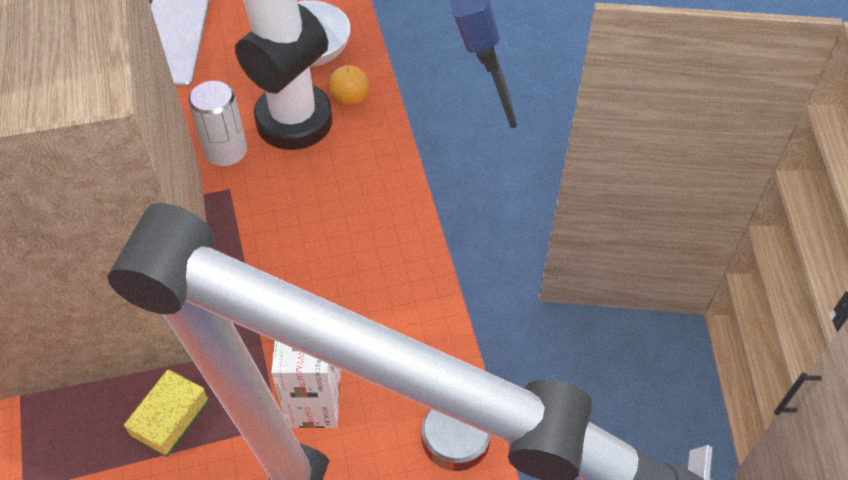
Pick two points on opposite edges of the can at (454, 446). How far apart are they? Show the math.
Actual size: about 8.0 cm
Edges: (422, 432), (483, 458)
Size in pixels = sqrt((483 - 422)^2 + (458 - 432)^2) = 66 px
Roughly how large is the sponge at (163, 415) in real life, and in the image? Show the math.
Actual size: about 9.1 cm
Edges: (143, 443), (190, 381)
Size in pixels = sqrt((190 - 143)^2 + (443 - 381)^2) = 78 px
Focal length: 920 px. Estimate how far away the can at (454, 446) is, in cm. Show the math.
Depth = focal length * actual size / size in pixels = 920 * 8.0 / 66 = 111.5 cm
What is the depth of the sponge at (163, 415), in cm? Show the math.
Depth = focal length * actual size / size in pixels = 920 * 9.1 / 78 = 107.3 cm
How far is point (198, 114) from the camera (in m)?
1.302
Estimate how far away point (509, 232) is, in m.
2.218
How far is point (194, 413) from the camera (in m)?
1.142
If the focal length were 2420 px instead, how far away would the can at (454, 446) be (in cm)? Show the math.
Depth = focal length * actual size / size in pixels = 2420 * 8.0 / 66 = 293.3 cm
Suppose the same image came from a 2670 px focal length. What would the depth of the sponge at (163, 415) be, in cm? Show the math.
Depth = focal length * actual size / size in pixels = 2670 * 9.1 / 78 = 311.5 cm
